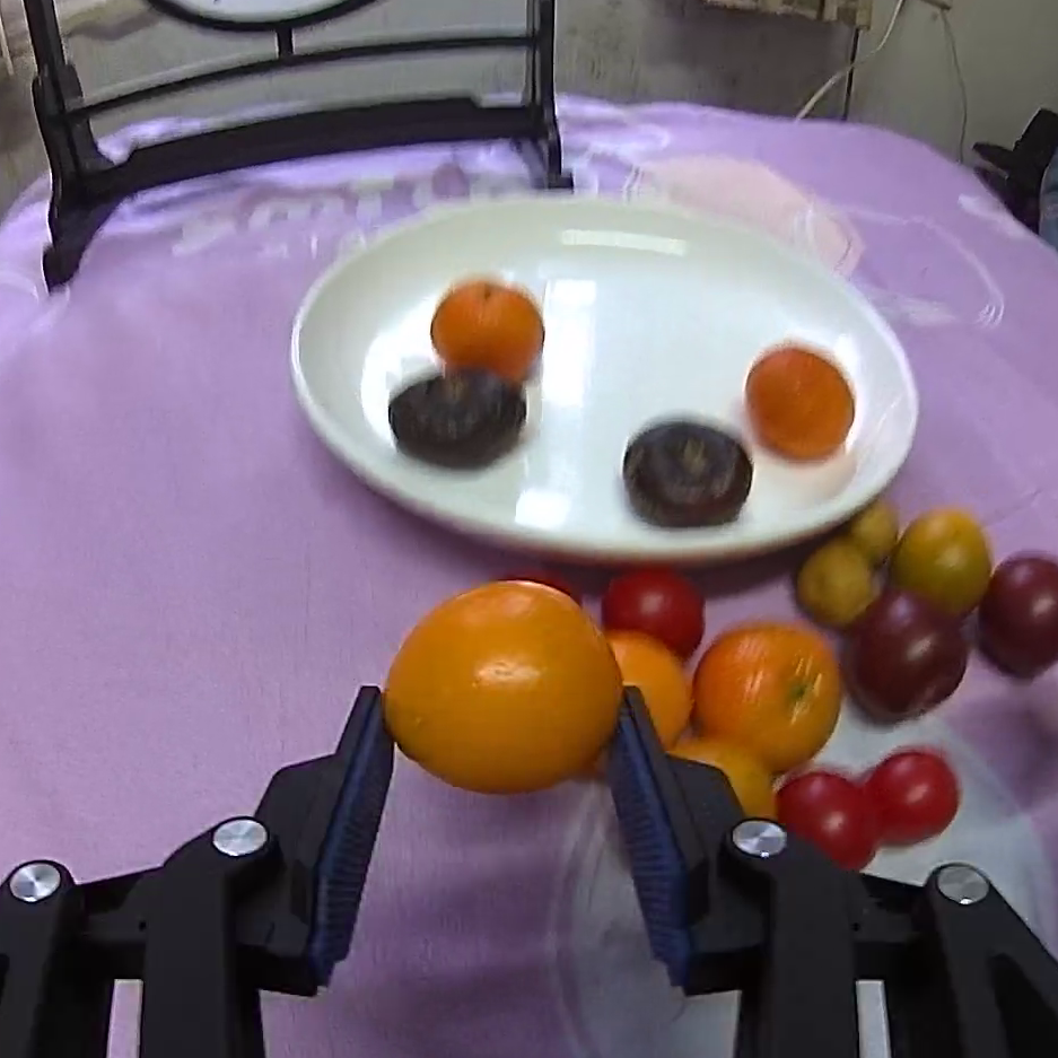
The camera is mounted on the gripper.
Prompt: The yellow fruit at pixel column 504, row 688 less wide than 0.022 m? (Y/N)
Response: N

